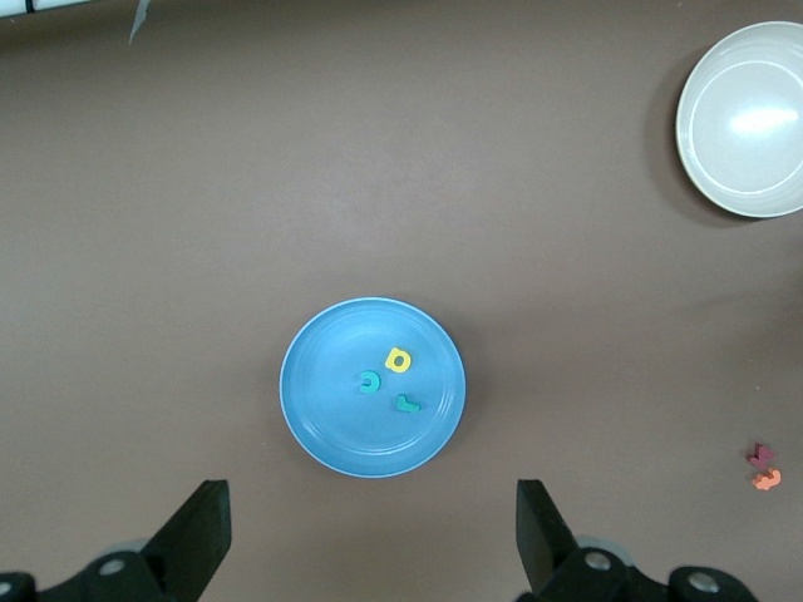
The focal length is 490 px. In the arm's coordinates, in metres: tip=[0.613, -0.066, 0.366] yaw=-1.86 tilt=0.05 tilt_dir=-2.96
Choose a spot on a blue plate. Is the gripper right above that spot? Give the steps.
Blue plate: at (378, 433)
Going straight down, the gripper lands at: (388, 319)
Gap right in the image: about -0.015 m
Gap up in the image: about -0.126 m
Image right, in the arm's axes = (cos(yaw), sin(yaw)) = (cos(-1.86), sin(-1.86)) = (-0.285, -0.958)
Image up, in the arm's axes = (-sin(yaw), cos(yaw)) = (0.958, -0.285)
Move = gap right * image right + gap up * image up = -0.015 * (-0.285, -0.958) + (-0.126) * (0.958, -0.285) = (-0.116, 0.050) m
New position = tip + move = (0.613, -0.066) + (-0.116, 0.050) = (0.497, -0.016) m
Distance to move = sqrt((-0.116)^2 + 0.050^2) = 0.126 m
Lined up (within 0.02 m)? 0.126 >= 0.02, so no
